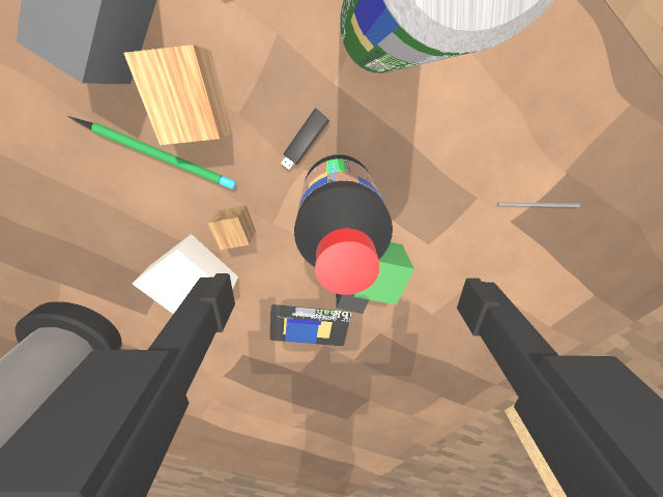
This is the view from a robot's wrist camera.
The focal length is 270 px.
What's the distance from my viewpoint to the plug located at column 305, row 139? 19.9cm.
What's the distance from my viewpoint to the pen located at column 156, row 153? 20.2cm.
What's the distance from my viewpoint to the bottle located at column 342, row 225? 13.3cm.
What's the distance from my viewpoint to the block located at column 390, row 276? 22.3cm.
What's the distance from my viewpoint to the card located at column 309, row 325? 30.3cm.
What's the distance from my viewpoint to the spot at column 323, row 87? 18.8cm.
